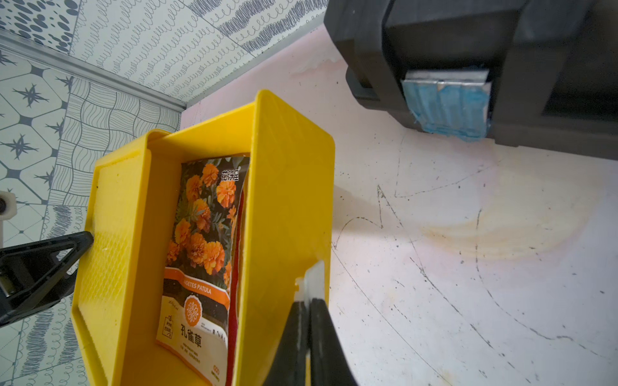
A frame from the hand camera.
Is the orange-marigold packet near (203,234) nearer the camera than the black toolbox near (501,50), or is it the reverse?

The black toolbox.

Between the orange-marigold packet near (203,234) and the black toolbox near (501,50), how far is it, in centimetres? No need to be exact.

22 centimetres.

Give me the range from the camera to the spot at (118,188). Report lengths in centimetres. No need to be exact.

20 centimetres.

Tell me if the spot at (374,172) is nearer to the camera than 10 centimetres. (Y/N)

N.

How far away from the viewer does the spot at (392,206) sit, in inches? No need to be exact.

10 inches.

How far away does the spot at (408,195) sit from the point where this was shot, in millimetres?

251 millimetres.

